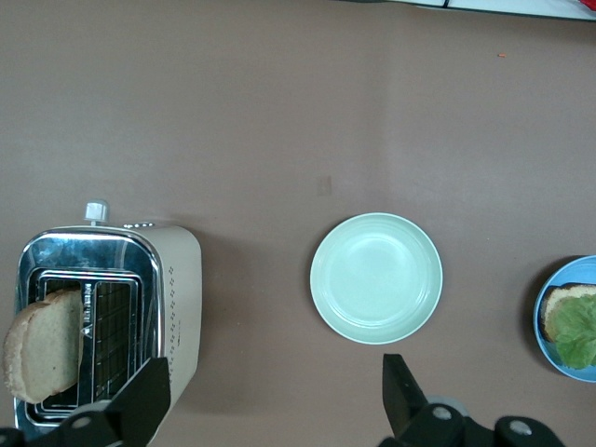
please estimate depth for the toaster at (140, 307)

~37.5 cm

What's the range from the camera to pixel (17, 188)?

~54.2 cm

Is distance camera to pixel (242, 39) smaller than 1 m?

yes

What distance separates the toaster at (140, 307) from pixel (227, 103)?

~32.5 cm

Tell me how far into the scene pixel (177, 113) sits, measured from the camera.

~54.4 cm

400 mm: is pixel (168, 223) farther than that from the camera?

yes

